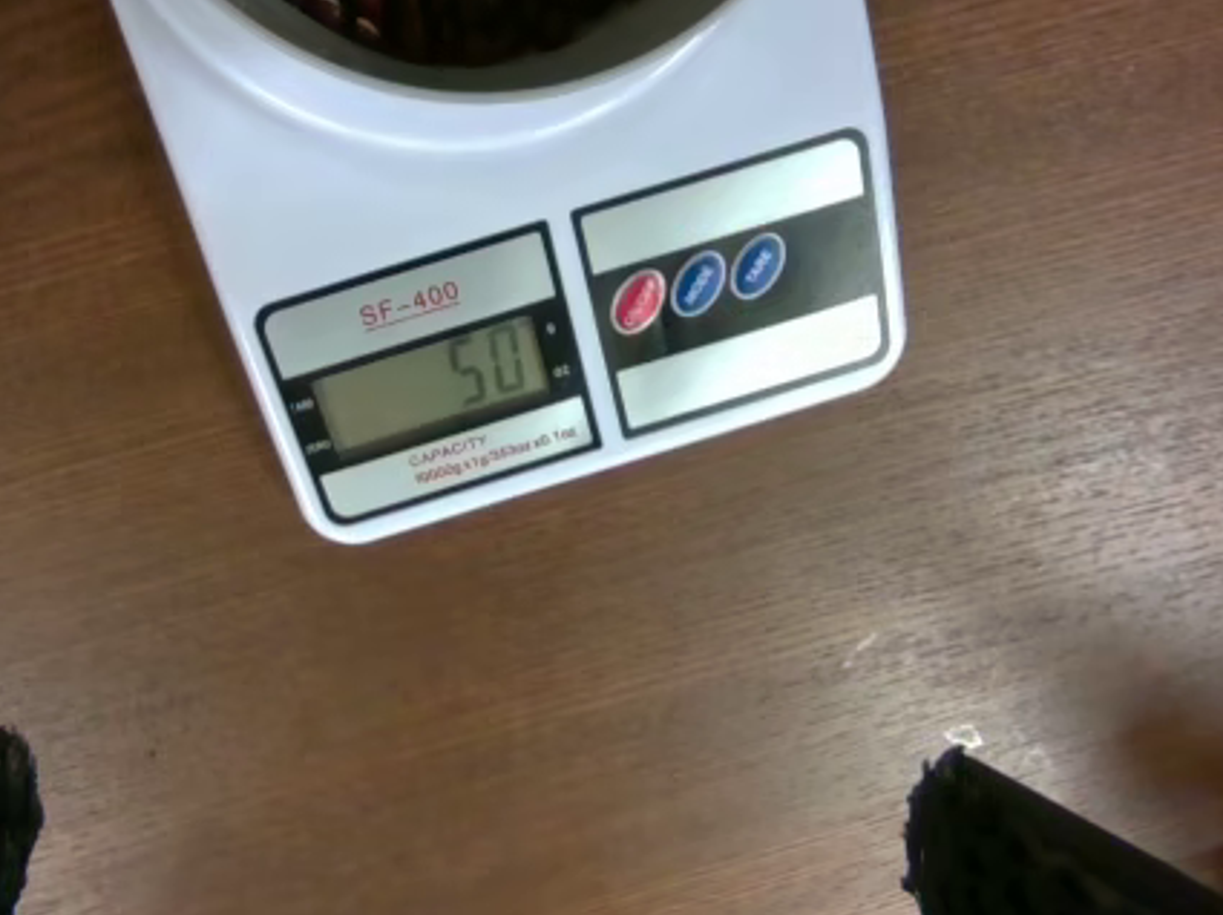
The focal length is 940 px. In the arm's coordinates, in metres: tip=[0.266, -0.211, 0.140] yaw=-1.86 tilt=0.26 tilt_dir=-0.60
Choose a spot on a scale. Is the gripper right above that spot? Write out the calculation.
Scale: at (556, 277)
Going straight down, the gripper lands at: (442, 493)
Error right in the picture ≈ 0.026 m
Error up in the picture ≈ 0.052 m
Picture right, in the arm's axes = (cos(yaw), sin(yaw)) = (cos(-1.86), sin(-1.86)) = (-0.285, -0.958)
Picture up, in the arm's axes = (-sin(yaw), cos(yaw)) = (0.958, -0.285)
Move = error right × picture right + error up × picture up = 0.026 × (-0.285, -0.958) + 0.052 × (0.958, -0.285) = (0.042, -0.040) m
New position = tip + move = (0.266, -0.211) + (0.042, -0.040) = (0.308, -0.251) m
Length of the move = √(0.042² + (-0.040)²) = 0.058 m
Lined up (within 0.02 m)? 0.058 ≥ 0.02, so no
